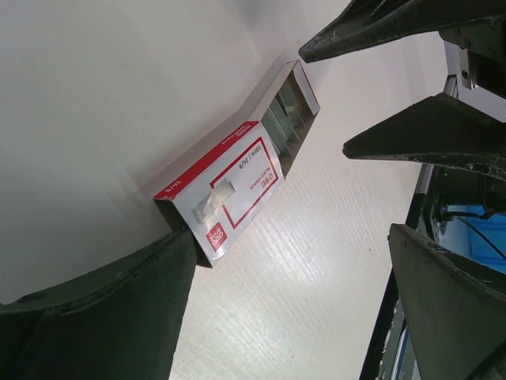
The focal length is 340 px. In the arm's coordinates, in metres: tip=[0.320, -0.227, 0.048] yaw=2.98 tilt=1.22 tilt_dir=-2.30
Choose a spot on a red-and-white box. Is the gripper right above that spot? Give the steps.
Red-and-white box: at (224, 189)
Where the gripper would land: (241, 229)
Gap right in the picture ≈ -0.012 m
Gap up in the picture ≈ 0.019 m
Picture right, in the arm's axes = (cos(yaw), sin(yaw)) = (cos(2.98), sin(2.98)) = (-0.987, 0.161)
Picture up, in the arm's axes = (-sin(yaw), cos(yaw)) = (-0.161, -0.987)
Move = gap right × picture right + gap up × picture up = -0.012 × (-0.987, 0.161) + 0.019 × (-0.161, -0.987) = (0.009, -0.021) m
New position = tip + move = (0.320, -0.227) + (0.009, -0.021) = (0.329, -0.248) m
Length of the move = √(0.009² + (-0.021)²) = 0.023 m
Lined up (within 0.02 m)? 0.023 ≥ 0.02, so no
